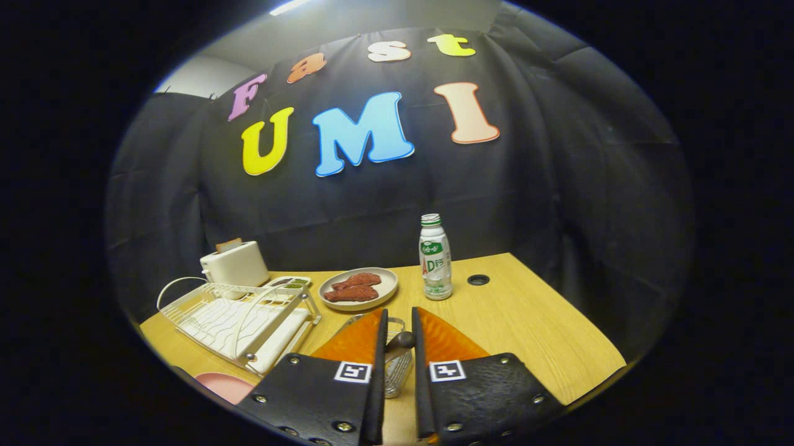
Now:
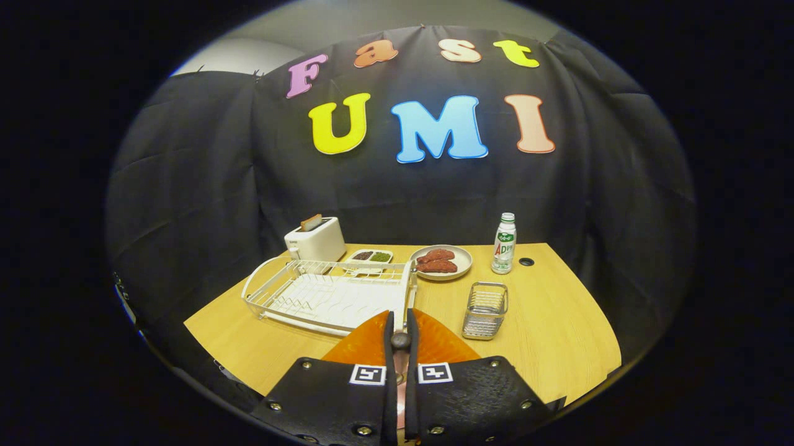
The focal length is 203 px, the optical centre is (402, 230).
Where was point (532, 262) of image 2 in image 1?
[487, 280]
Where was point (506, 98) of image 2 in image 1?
[436, 89]
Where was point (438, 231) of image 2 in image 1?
[367, 252]
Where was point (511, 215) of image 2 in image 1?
[434, 216]
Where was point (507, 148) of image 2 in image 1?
[439, 143]
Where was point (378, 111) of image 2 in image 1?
[301, 124]
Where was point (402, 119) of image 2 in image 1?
[322, 128]
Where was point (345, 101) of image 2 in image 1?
[271, 119]
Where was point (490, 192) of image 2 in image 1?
[425, 199]
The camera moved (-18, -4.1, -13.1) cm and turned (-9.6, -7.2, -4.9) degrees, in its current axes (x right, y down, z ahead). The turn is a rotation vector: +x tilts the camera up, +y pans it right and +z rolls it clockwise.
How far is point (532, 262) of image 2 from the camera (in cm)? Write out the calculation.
Match in image 1: (487, 280)
Lens distortion: too large to triangulate
Depth by eye ≈ 57.3 cm
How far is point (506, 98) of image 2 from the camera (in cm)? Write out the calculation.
Match in image 1: (436, 89)
Lens distortion: too large to triangulate
Depth by eye ≈ 55.1 cm
